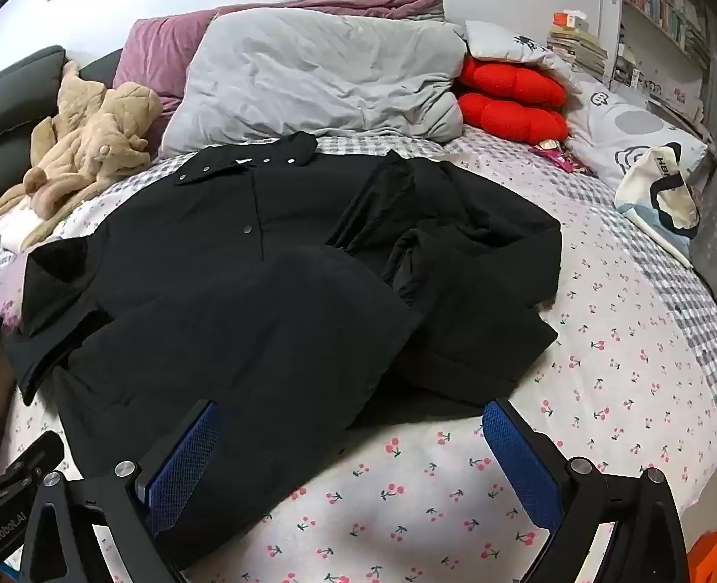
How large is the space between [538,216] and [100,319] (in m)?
0.58

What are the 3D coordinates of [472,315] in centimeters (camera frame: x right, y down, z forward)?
(7.6, 1.6, 19.8)

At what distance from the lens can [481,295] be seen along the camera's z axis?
197 mm

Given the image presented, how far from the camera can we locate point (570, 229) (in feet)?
1.30

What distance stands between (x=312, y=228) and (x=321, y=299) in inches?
9.64

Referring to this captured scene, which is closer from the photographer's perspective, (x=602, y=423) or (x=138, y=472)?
(x=138, y=472)

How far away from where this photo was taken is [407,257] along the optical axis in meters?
0.20

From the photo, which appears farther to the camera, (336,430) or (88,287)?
(88,287)

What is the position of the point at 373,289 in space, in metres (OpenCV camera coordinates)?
(0.009, -0.001, 0.192)

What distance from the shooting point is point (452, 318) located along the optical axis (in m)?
0.19

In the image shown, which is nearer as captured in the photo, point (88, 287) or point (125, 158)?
point (88, 287)

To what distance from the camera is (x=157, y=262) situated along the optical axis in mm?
373

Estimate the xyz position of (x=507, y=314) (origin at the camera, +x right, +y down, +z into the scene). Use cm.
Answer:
(11.0, 1.6, 21.2)

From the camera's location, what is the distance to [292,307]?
8.50 inches

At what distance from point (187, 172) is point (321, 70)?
1.535ft

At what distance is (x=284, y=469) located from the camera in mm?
211

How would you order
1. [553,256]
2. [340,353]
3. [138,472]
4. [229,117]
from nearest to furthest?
1. [138,472]
2. [340,353]
3. [553,256]
4. [229,117]

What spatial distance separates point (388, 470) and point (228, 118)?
75.8 centimetres

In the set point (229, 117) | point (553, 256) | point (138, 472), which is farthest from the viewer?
point (229, 117)

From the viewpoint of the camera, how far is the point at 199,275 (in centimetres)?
36.2

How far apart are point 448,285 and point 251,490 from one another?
21.2 centimetres

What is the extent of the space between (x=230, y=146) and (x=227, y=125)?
6.64 inches

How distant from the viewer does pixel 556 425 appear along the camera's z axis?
23.9 centimetres
